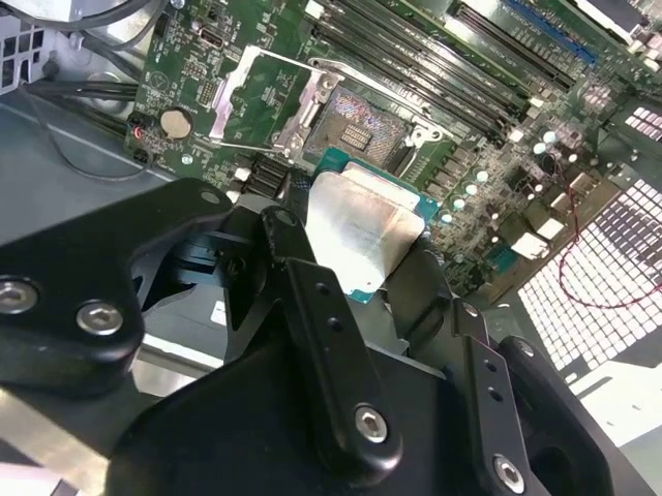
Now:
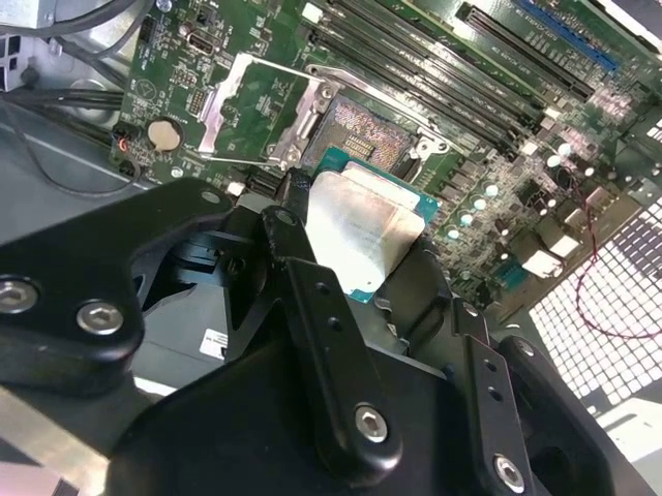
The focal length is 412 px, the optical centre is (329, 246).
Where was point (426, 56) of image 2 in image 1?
[420, 49]
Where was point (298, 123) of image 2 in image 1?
[301, 112]
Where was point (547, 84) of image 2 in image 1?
[532, 76]
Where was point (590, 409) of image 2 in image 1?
[571, 376]
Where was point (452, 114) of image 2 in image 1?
[444, 104]
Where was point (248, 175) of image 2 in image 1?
[254, 161]
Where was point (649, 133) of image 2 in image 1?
[627, 122]
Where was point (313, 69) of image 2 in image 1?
[315, 62]
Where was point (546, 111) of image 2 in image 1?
[531, 100]
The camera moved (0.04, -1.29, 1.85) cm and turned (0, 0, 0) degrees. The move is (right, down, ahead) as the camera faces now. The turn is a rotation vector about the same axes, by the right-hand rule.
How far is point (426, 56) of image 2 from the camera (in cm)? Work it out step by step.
In image 1: (420, 49)
Lens distortion: small
Without the rotation = (420, 49) rotated by (0, 0, 0) degrees = (420, 49)
Disparity in y = 49 - 56 = -7 px, too small to triangulate
Depth by eye ≈ 23.0 cm
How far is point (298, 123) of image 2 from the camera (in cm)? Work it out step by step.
In image 1: (301, 112)
Lens distortion: small
Without the rotation = (301, 112) rotated by (0, 0, 0) degrees = (301, 112)
Disparity in y = 112 - 123 = -11 px
Pixels from centre = 112 - 246 = -134 px
Depth = (focal length · move down - pixels from centre · move ahead) / disparity = (412 · (-1.29) - (-134) · 1.85) / (-11) = (-531.48 - (-247.9)) / (-11) = -283.58 / (-11) = 25.8 cm
